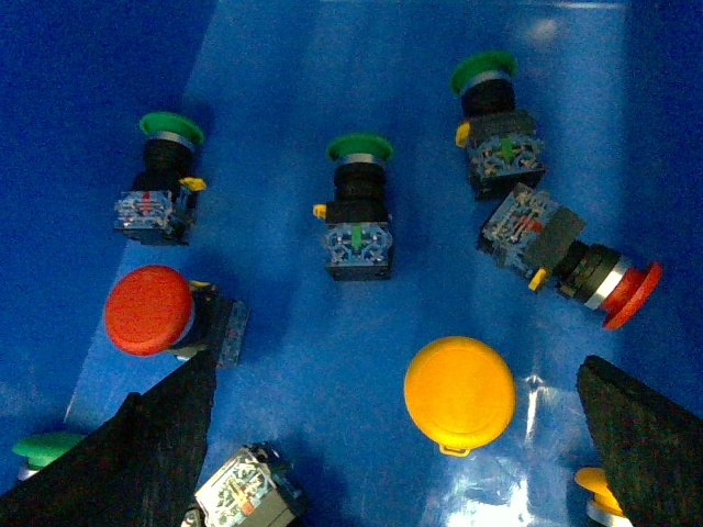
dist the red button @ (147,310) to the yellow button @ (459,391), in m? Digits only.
0.122
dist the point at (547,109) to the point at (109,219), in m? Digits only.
0.256
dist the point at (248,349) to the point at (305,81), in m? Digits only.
0.177
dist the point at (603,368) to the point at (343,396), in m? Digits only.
0.141
